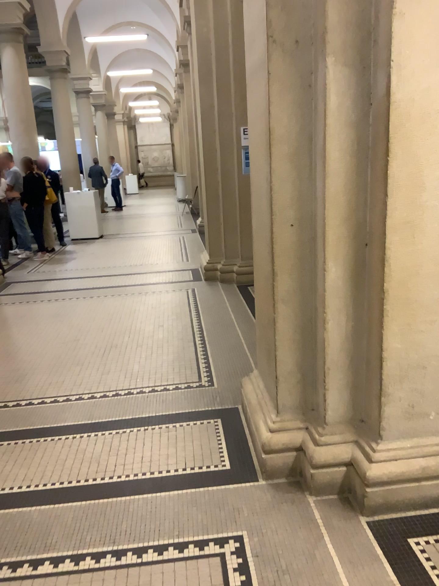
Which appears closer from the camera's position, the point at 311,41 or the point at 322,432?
the point at 311,41

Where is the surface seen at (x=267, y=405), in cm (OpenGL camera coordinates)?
(24, -57, -246)

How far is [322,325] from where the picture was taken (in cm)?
216

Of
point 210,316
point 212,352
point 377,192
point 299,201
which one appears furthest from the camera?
point 210,316

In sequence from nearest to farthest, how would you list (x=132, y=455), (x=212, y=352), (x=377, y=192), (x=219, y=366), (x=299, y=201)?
(x=377, y=192)
(x=299, y=201)
(x=132, y=455)
(x=219, y=366)
(x=212, y=352)

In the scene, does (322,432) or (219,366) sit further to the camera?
(219,366)

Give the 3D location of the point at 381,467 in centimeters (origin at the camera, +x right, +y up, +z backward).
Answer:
(67, -73, -204)

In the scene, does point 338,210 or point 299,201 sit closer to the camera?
point 338,210

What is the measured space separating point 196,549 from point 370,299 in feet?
3.96

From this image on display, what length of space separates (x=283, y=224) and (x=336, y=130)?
1.42 ft

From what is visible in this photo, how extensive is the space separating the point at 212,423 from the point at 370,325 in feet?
3.98

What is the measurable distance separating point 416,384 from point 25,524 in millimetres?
1770

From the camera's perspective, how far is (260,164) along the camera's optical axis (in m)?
2.17

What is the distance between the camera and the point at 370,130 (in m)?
1.85

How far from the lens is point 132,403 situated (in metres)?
3.15

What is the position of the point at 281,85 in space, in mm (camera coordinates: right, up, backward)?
(246, 833, -1973)

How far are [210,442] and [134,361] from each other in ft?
4.40

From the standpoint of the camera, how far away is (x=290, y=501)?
7.05ft

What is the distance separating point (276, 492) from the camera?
222 cm

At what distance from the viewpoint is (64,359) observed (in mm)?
3930

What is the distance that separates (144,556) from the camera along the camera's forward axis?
190cm

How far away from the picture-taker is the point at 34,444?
8.96ft

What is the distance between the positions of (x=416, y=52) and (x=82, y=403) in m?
2.68
